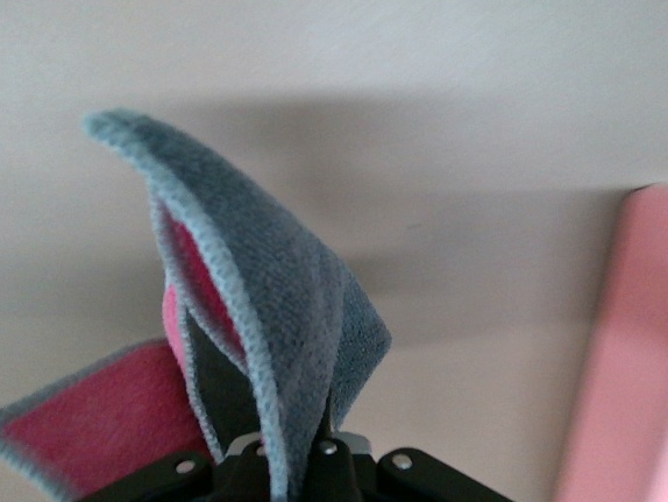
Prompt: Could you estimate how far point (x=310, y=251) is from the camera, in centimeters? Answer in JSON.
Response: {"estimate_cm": 13.7}

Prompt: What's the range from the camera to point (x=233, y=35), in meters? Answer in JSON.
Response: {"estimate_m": 0.262}

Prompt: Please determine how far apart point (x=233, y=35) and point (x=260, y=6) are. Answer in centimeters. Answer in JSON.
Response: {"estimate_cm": 2.3}

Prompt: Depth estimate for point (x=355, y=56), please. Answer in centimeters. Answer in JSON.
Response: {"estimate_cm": 26.2}

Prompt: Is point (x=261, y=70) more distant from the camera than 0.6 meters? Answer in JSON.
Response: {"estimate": false}

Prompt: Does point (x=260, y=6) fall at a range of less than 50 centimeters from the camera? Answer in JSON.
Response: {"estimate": true}

